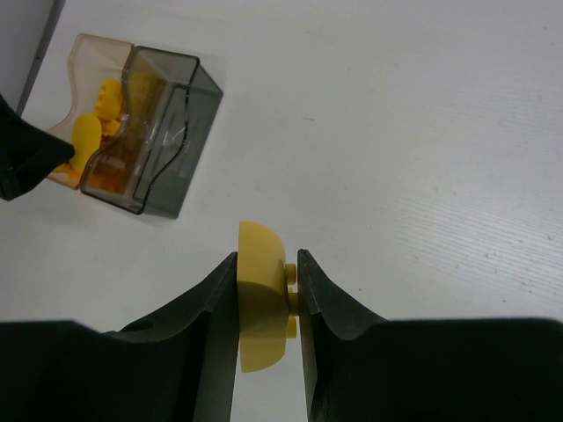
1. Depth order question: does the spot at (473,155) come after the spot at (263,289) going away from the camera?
Yes
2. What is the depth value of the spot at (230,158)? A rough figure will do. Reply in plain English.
Around 374 millimeters.
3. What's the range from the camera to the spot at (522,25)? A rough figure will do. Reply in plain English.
It's roughly 313 millimeters from the lens.
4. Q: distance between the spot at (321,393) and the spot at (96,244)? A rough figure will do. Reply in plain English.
Somewhere around 409 millimeters.
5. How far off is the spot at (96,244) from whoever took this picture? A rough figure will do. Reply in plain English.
It's about 404 millimeters away.
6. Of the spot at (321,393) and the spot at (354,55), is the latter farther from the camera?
Yes
